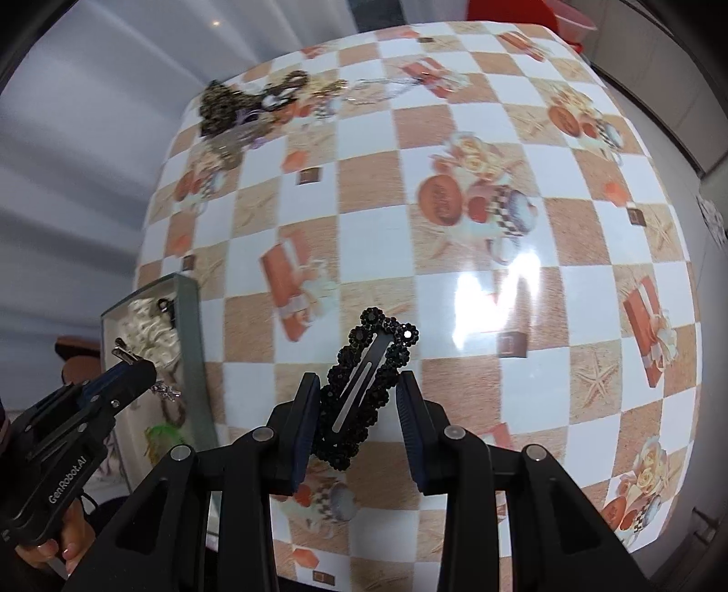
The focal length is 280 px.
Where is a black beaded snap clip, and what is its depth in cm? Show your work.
Position in the image: (352, 397)
Endpoints: (328, 373), (386, 403)
Size in pixels = √((386 − 328)² + (403 − 373)²) = 65 px
True size ≈ 3.0 cm
Distance from the camera = focal length × true size / size in pixels = 280 × 3.0 / 65 = 12.9 cm
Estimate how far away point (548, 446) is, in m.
0.17
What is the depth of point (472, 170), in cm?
22.0
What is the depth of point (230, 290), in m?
0.27
